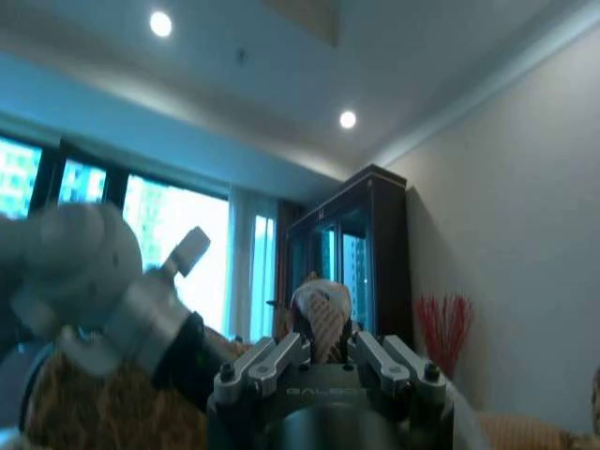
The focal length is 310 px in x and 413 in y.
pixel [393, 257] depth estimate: 2.50 m
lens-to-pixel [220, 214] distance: 3.87 m
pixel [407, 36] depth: 2.09 m
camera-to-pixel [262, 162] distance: 3.09 m
